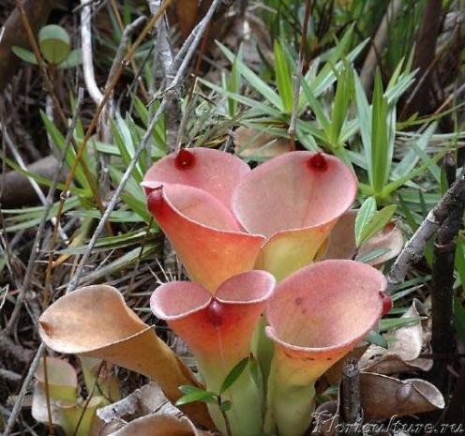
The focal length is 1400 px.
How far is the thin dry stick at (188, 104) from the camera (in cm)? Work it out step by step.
Opposite edges: (204, 29), (176, 150)
Actual size ≈ 6.8 cm
Size in the image = √((204 − 176)² + (150 − 29)²) = 124 px
Depth = focal length × actual size ÷ size in the image = 1400 × 6.8 ÷ 124 = 76.8 cm
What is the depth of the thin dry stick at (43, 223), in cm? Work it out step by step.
Opposite edges: (83, 89), (9, 330)
Actual size ≈ 13.1 cm
Size in the image = √((83 − 9)² + (330 − 89)²) = 252 px
Depth = focal length × actual size ÷ size in the image = 1400 × 13.1 ÷ 252 = 72.8 cm
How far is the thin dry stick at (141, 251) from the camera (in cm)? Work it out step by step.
Opposite edges: (152, 217), (127, 296)
Actual size ≈ 4.5 cm
Size in the image = √((152 − 127)² + (296 − 217)²) = 83 px
Depth = focal length × actual size ÷ size in the image = 1400 × 4.5 ÷ 83 = 75.9 cm
